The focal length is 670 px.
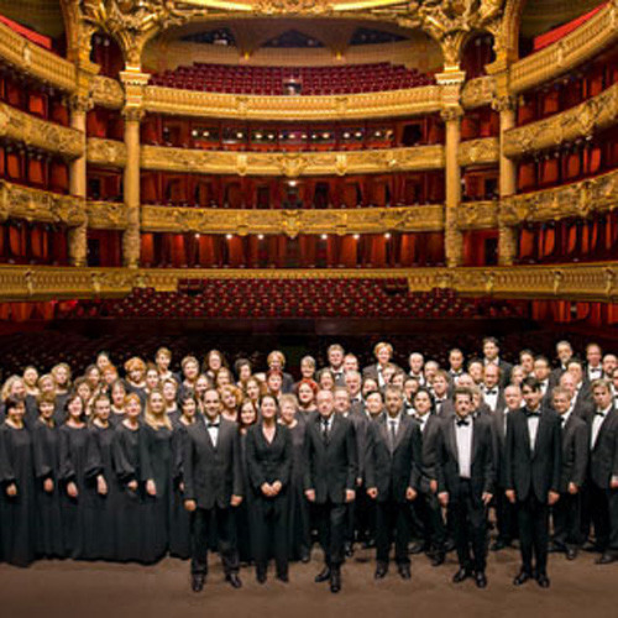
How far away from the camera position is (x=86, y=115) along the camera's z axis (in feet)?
81.4

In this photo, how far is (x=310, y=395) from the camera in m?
6.77

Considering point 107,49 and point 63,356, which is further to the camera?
point 107,49

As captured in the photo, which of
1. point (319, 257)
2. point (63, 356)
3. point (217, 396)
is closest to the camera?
point (217, 396)

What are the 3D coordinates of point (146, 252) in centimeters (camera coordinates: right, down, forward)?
(-661, -230, 2722)

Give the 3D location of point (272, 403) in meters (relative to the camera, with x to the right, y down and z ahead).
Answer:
(-0.32, 0.84, 5.94)

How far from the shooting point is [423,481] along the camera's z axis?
6.31 metres

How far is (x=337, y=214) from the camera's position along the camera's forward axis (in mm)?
27406

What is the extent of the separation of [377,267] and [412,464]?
20.6m

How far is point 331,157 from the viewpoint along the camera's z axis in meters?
27.4

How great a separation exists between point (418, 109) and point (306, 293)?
338 inches

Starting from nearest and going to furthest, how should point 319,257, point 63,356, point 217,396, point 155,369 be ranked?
1. point 217,396
2. point 155,369
3. point 63,356
4. point 319,257

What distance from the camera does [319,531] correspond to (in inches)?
256

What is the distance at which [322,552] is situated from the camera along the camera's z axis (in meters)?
6.84

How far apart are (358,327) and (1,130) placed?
1169 cm

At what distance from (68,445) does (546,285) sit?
53.5 ft

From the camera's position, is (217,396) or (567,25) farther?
(567,25)

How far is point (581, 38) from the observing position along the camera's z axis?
19656mm

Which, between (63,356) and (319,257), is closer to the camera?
(63,356)

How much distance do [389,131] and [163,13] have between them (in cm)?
1007

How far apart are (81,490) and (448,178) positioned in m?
21.5

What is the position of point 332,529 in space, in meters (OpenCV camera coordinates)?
(0.21, 1.99, 6.04)

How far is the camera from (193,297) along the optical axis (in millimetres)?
23516
